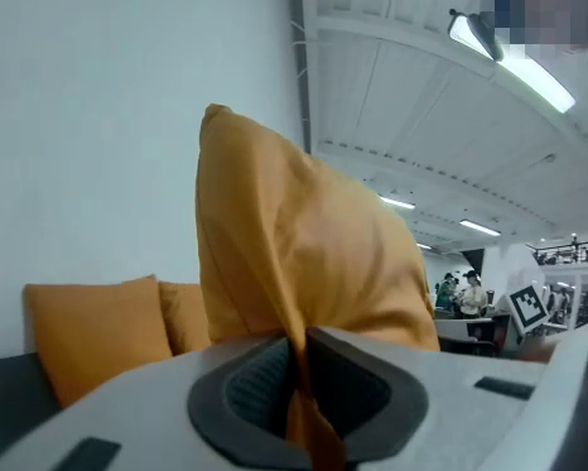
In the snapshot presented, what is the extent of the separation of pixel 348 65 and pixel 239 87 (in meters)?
1.339

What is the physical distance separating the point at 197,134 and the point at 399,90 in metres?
2.011

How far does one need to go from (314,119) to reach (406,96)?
109.8 cm

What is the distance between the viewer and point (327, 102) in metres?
2.001

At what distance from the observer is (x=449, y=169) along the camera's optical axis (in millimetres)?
2388

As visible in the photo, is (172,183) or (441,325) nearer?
(441,325)

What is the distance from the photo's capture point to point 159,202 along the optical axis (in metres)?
0.585

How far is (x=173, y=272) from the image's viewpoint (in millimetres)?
728

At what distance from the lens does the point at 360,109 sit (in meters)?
1.946

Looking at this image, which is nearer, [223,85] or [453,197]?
[223,85]

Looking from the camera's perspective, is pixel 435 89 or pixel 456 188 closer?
pixel 435 89

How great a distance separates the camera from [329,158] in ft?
10.668

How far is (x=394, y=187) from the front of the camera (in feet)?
11.756

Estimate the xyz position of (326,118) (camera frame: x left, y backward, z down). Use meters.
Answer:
(-0.423, -2.273, -1.576)

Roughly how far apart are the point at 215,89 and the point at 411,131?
2.397 meters

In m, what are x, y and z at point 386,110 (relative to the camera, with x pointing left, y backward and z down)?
(-1.073, -1.829, -1.463)

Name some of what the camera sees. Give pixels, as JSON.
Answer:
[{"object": "orange pillow", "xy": [303, 259]}]

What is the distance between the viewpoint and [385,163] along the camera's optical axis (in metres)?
2.697
